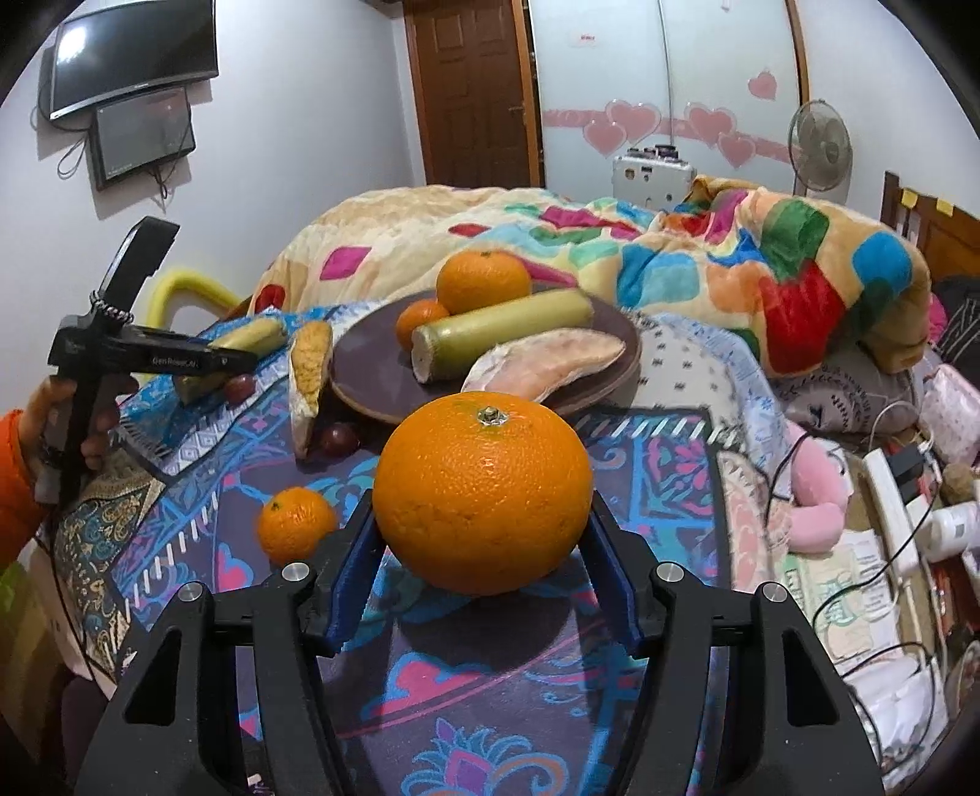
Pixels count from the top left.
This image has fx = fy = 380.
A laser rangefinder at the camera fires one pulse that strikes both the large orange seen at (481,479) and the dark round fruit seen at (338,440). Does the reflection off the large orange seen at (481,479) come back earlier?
yes

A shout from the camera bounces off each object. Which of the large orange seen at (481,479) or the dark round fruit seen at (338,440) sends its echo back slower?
the dark round fruit

